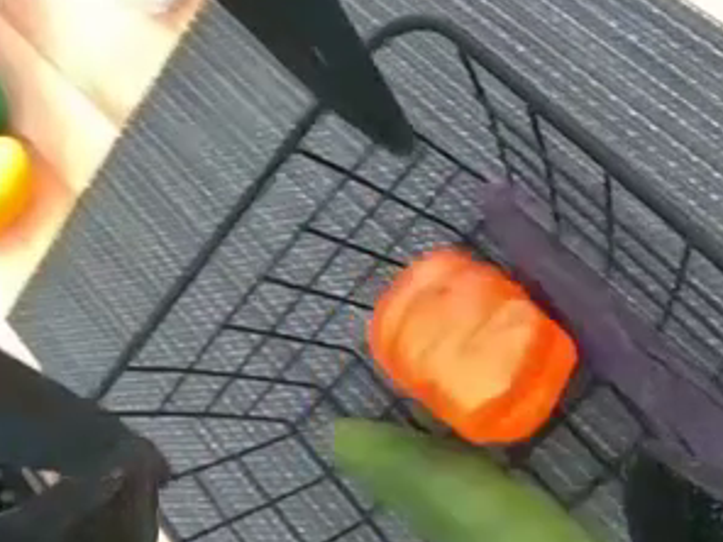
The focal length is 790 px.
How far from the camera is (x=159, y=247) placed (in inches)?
17.25

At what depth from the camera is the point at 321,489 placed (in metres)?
0.380

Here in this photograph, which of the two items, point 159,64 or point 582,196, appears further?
point 159,64

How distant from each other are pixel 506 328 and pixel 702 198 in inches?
3.92

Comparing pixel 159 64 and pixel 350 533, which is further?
pixel 159 64

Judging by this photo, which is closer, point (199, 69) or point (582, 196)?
point (582, 196)

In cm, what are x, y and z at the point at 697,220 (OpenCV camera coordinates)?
(13.2, -1.9, 32.0)

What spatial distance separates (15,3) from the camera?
509mm

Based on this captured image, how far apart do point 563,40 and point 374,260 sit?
12.6 cm

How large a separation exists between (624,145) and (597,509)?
15.0 centimetres

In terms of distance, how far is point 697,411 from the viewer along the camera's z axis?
1.020 ft

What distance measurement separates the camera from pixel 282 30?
0.147 meters

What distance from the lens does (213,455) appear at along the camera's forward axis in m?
0.409

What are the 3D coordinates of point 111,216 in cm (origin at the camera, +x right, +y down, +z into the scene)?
(-14.5, -3.1, 45.6)

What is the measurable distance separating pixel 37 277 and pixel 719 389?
381 mm

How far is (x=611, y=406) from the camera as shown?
32.5 centimetres

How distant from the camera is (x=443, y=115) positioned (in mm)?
371

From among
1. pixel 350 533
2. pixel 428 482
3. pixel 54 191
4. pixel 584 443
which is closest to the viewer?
pixel 428 482

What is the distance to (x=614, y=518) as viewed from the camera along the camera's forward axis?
32.0 cm

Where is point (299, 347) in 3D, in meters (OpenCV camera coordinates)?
(-0.031, 0.039, 0.393)

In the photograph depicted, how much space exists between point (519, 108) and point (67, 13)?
293 mm

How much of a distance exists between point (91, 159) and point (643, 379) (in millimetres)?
329

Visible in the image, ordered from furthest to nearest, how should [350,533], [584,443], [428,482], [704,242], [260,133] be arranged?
[260,133]
[350,533]
[584,443]
[428,482]
[704,242]
